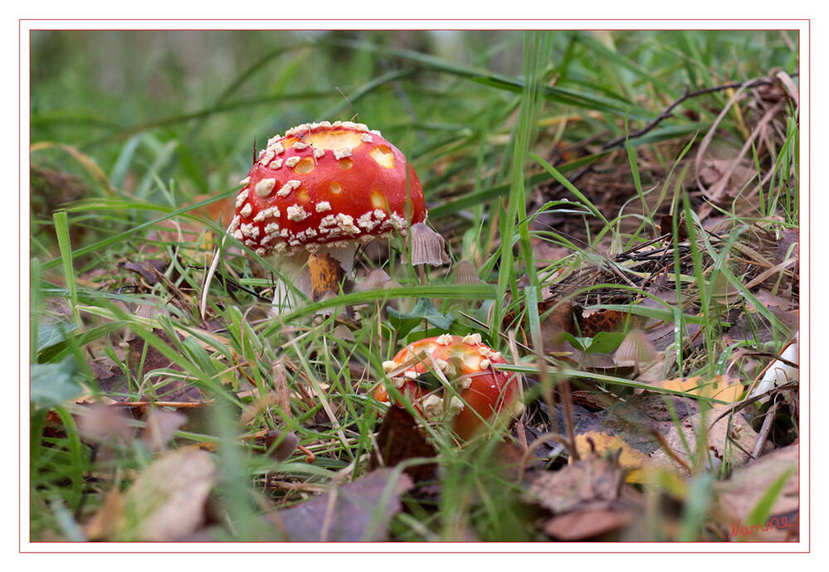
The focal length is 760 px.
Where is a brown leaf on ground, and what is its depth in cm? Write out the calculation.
Location: (346, 511)
Edge pixels: (276, 531), (412, 485)
Span in pixels = √((412 - 276)² + (531 - 485)²) = 144 px
Real span ≈ 4.7 cm
Distance from the camera = focal length · real span / span in pixels = 760 · 4.7 / 144 = 24.8 cm
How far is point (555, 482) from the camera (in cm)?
24.9
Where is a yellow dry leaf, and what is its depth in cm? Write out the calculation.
Location: (706, 388)
Edge pixels: (651, 384), (744, 390)
Span in pixels = √((744 - 651)² + (390 - 384)²) = 93 px
Real span ≈ 3.8 cm
Distance from the camera = focal length · real span / span in pixels = 760 · 3.8 / 93 = 31.1 cm
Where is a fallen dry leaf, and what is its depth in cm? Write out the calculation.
Location: (159, 501)
Edge pixels: (90, 539), (216, 467)
Span in pixels = √((216 - 90)² + (539 - 467)²) = 145 px
Real span ≈ 4.5 cm
Distance from the camera = focal length · real span / span in pixels = 760 · 4.5 / 145 = 23.6 cm
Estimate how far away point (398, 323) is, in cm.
36.3
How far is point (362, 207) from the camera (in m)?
0.37
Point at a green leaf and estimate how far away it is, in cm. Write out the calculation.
Location: (419, 317)
Edge pixels: (388, 318), (452, 316)
Span in pixels = √((452 - 388)² + (318 - 316)²) = 64 px
Real span ≈ 3.1 cm
Distance from the camera = focal length · real span / span in pixels = 760 · 3.1 / 64 = 36.8 cm
